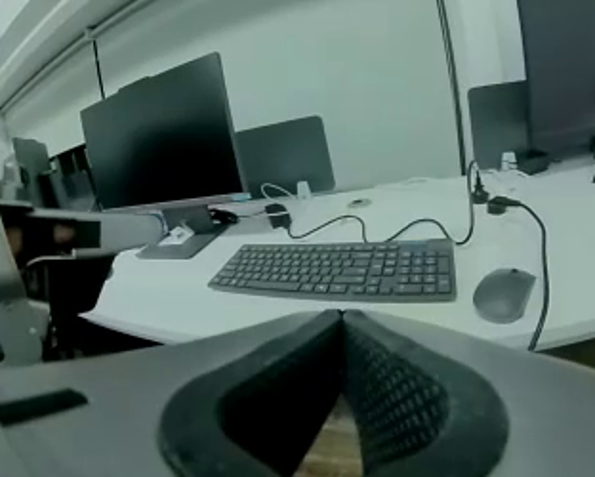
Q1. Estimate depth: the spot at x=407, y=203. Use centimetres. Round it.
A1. 67 cm

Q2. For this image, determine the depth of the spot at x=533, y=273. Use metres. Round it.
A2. 0.32 m

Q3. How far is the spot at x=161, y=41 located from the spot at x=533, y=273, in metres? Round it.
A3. 1.58 m

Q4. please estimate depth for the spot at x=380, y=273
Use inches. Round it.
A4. 17 in

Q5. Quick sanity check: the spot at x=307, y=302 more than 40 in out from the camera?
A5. no

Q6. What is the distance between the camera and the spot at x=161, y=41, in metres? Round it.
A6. 1.12 m

